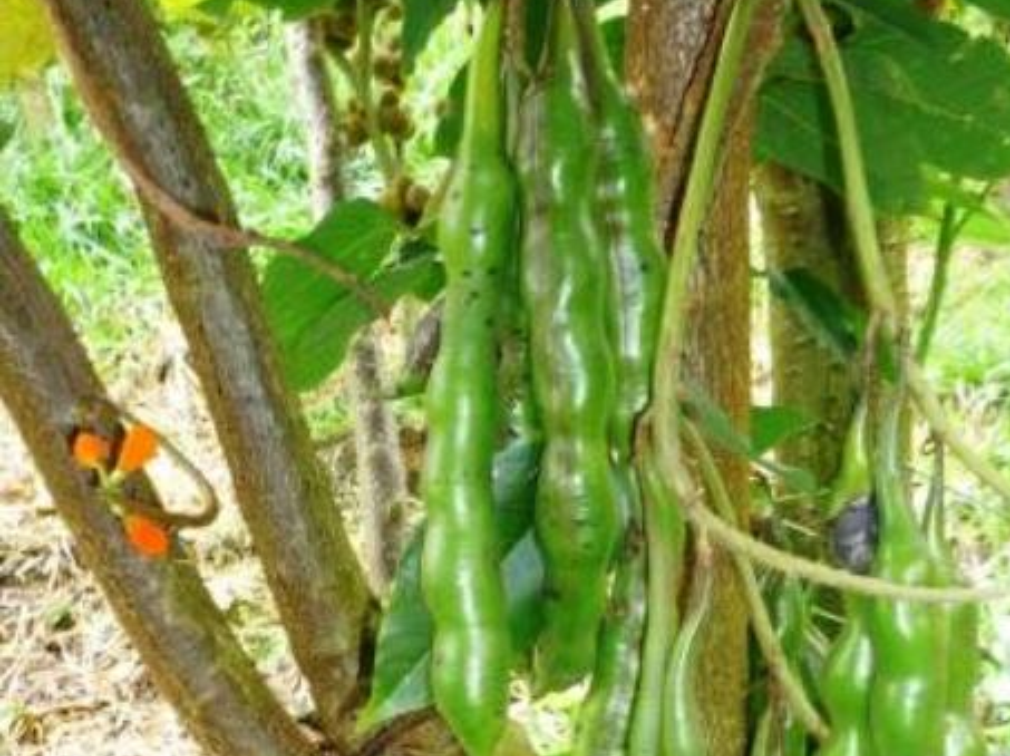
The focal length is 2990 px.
Input: need width of the vine stem located at (761, 607)
Output: 0.8cm
Input: Can u tell how long the bumpy green pod located at (469, 424) is
a) 29.9cm
b) 55.2cm
Output: a
